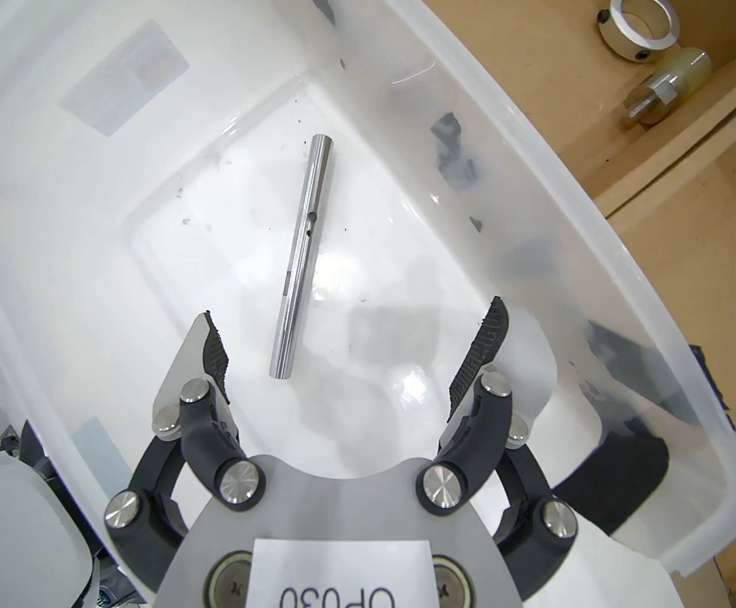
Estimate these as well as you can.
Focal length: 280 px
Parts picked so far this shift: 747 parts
depth from camera for pixel (92, 106)
=> 13.3 centimetres
what depth is the metal rod near (302, 253) at
=> 18.3 centimetres
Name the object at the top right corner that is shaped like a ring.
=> A silver metal collar
Out of pixel (480, 31) and pixel (613, 332), which one is the farther away?
=> pixel (480, 31)
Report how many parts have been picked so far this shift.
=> 747 parts
Which is nearer to us in this shot, pixel (439, 164) or pixel (288, 487)?
=> pixel (288, 487)
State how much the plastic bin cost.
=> The photo can't show what the plastic bin cost.
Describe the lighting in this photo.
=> Bright, with some glare
